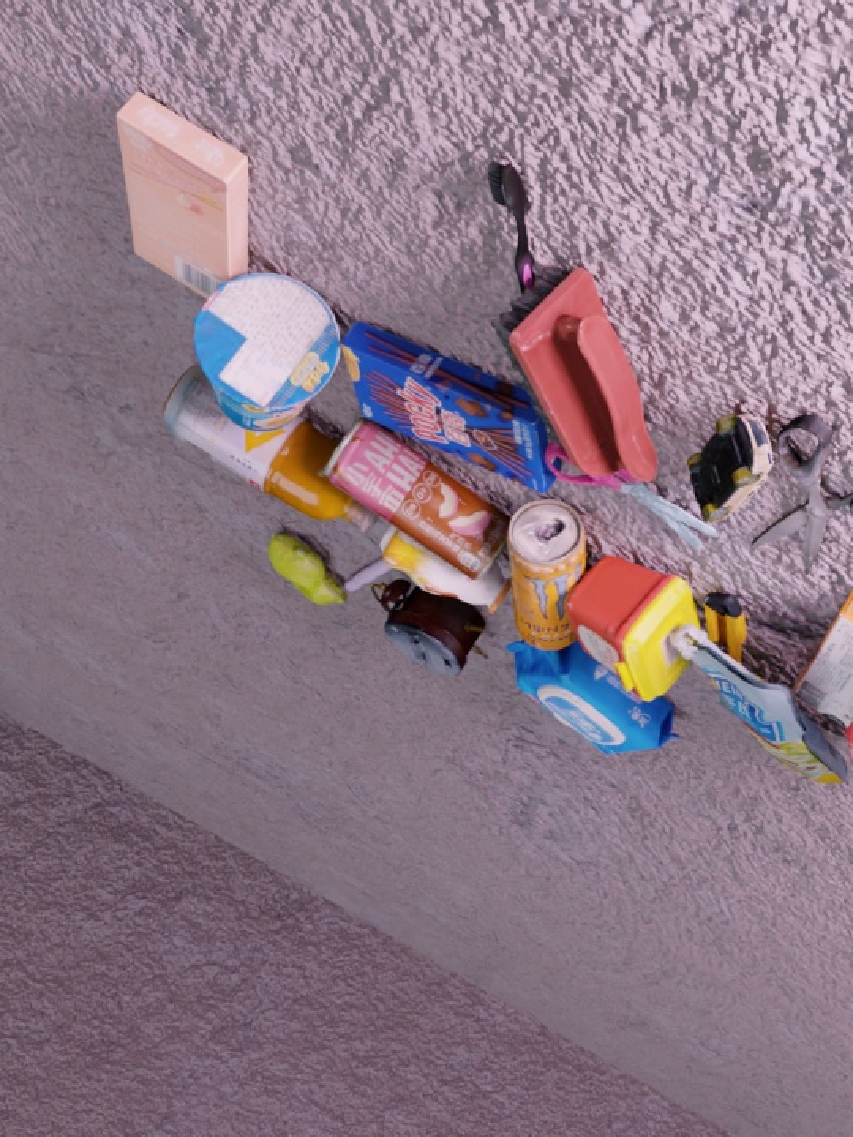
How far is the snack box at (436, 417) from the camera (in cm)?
100.8
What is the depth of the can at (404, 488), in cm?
111.6
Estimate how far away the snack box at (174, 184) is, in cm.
97.3
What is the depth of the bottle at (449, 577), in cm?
117.4
